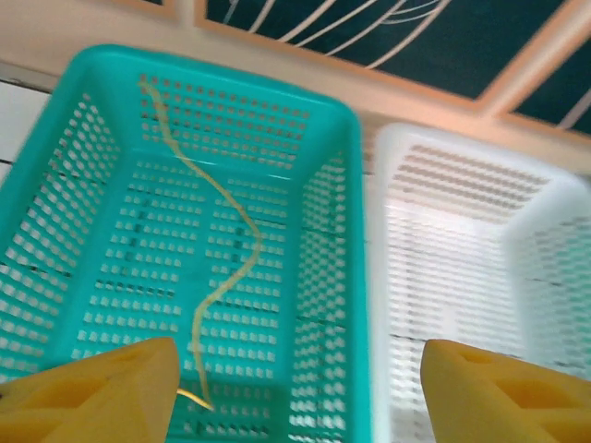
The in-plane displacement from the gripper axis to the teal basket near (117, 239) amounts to 17 cm left and 10 cm down.
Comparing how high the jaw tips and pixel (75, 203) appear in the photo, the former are lower.
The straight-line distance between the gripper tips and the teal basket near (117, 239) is 31 cm.
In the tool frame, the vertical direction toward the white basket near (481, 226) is down.
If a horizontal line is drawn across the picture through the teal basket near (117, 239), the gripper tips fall below it.
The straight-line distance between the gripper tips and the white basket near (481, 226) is 44 cm.
